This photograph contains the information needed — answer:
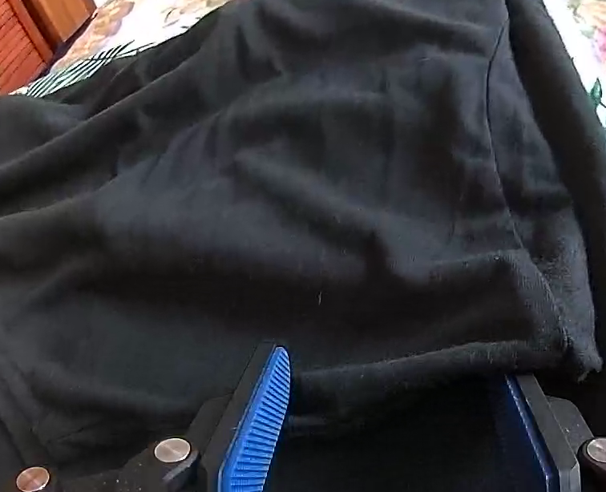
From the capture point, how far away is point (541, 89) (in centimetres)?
15.9

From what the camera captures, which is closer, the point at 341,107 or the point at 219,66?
the point at 341,107

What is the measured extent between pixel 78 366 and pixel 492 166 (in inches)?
6.05

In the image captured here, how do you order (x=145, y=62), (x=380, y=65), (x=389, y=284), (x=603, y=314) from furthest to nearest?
(x=145, y=62) > (x=380, y=65) > (x=389, y=284) > (x=603, y=314)

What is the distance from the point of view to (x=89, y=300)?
0.174m

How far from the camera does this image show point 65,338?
167mm

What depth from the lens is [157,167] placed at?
0.198 metres

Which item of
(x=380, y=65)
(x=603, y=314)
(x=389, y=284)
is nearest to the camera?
(x=603, y=314)

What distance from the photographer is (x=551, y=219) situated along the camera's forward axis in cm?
13.1

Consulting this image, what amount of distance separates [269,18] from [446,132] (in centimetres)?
11.0

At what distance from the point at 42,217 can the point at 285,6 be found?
144 mm

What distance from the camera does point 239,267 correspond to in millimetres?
154

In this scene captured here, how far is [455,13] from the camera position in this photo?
0.649ft

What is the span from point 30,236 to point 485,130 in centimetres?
18.3

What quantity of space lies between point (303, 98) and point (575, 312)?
0.417 feet

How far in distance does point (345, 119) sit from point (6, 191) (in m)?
0.173

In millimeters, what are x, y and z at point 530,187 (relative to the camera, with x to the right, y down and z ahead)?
(68, -17, 138)

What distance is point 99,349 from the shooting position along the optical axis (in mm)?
162

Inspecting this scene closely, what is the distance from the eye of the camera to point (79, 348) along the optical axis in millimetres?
163

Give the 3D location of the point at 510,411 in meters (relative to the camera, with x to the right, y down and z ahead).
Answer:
(0.041, 0.034, 0.091)

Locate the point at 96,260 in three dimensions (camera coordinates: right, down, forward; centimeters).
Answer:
(-7.7, 0.6, 17.5)

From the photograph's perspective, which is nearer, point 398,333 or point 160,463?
point 160,463

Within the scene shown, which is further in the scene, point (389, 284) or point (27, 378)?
point (27, 378)
